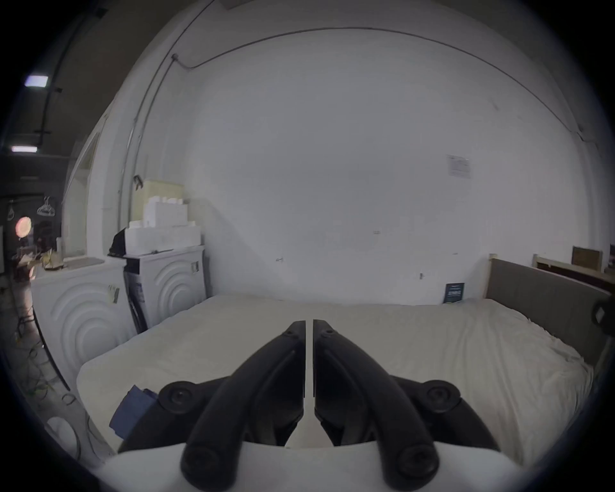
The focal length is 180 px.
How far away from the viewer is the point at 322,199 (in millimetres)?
1165

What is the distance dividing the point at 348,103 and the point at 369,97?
0.178 m

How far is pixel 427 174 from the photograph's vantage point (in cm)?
100.8

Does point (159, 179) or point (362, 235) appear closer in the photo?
point (362, 235)

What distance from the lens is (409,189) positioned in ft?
3.437

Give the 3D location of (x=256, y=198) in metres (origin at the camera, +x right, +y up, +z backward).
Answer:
(-0.373, 0.351, -1.251)

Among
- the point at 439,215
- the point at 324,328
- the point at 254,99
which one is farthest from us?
the point at 254,99

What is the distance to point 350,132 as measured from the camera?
108.0 centimetres

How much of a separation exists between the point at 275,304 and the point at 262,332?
0.329 metres

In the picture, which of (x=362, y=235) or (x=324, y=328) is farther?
(x=362, y=235)

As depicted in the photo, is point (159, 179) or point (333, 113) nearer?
point (333, 113)

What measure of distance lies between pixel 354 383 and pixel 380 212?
1.170 m

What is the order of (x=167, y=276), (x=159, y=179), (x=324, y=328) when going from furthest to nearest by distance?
(x=159, y=179), (x=167, y=276), (x=324, y=328)

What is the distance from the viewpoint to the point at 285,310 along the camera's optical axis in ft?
3.310

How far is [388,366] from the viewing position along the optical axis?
0.507 m

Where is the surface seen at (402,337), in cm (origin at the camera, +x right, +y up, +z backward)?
(41.9, -40.5, -67.7)

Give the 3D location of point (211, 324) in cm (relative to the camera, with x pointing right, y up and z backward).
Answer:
(-48.0, -38.7, -77.1)

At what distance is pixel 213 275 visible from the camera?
4.513ft

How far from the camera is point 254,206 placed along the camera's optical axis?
4.125 ft

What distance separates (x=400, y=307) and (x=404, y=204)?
66.1 centimetres

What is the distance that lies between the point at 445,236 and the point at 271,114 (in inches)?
62.14

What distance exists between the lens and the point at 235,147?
1.250 metres

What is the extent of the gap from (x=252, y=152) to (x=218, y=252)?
82.4 cm
